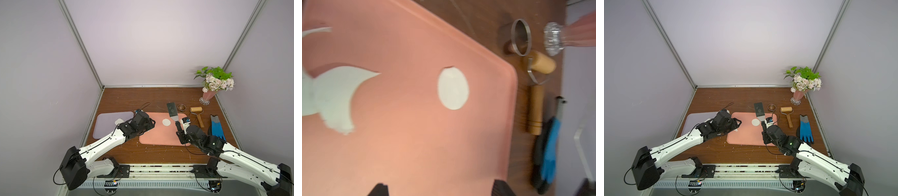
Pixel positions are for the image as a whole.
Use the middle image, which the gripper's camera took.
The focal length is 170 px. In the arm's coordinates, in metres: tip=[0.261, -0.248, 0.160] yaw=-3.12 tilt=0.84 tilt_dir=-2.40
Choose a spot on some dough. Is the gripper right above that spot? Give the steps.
Dough: pixel (313, 87)
Where the gripper would land: (355, 137)
Gap right in the image ≈ -0.042 m
Gap up in the image ≈ 0.053 m
Image right, in the arm's axes = (cos(yaw), sin(yaw)) = (cos(-3.12), sin(-3.12)) = (-1.000, -0.022)
Image up, in the arm's axes = (-sin(yaw), cos(yaw)) = (0.022, -1.000)
Move = gap right × image right + gap up × image up = -0.042 × (-1.000, -0.022) + 0.053 × (0.022, -1.000) = (0.043, -0.052) m
New position = tip + move = (0.261, -0.248) + (0.043, -0.052) = (0.304, -0.300) m
Distance to move = √(0.043² + (-0.052)²) = 0.067 m
Lined up (within 0.02 m)? 0.067 ≥ 0.02, so no
